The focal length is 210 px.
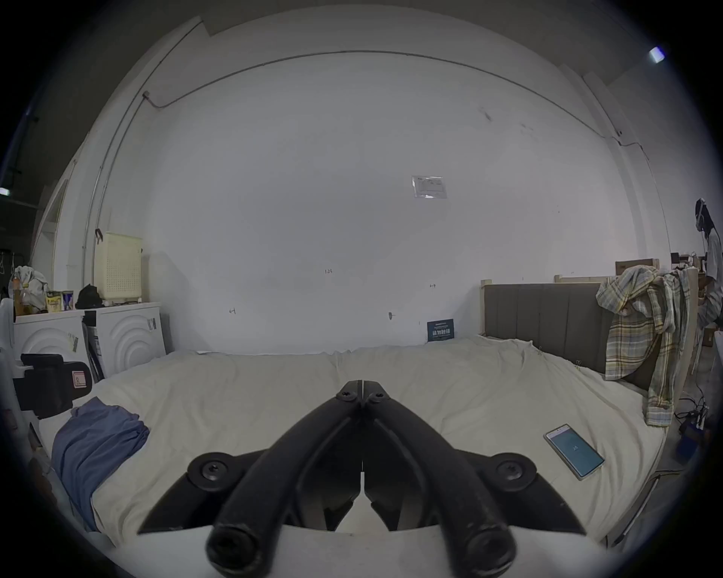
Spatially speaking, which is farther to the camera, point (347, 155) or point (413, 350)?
point (347, 155)

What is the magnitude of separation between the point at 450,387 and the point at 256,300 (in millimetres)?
1132

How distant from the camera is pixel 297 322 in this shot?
121.0cm

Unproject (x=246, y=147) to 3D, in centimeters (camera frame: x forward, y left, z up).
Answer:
(119.5, 84.3, 103.6)

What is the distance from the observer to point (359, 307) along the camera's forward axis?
1224mm

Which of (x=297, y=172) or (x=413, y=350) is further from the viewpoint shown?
(x=297, y=172)

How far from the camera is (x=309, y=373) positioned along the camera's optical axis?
0.828 m

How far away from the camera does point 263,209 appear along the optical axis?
120.7cm

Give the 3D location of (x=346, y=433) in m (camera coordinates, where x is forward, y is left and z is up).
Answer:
(0.074, 0.006, -0.058)

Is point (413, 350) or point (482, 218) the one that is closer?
point (413, 350)

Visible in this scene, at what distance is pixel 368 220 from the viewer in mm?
1227

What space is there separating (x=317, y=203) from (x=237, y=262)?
2.037 ft

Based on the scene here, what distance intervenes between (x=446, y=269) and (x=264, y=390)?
114.5 cm

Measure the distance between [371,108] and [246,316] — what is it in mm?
1698

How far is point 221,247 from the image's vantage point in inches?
47.12

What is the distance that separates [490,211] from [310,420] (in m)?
1.608

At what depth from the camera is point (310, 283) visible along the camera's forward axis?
3.988ft

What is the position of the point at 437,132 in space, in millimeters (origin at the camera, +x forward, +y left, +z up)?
(1234, -560, 1153)

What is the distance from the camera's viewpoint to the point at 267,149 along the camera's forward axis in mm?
1203

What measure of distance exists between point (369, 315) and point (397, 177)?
34.74 inches

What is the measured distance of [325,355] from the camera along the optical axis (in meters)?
1.058
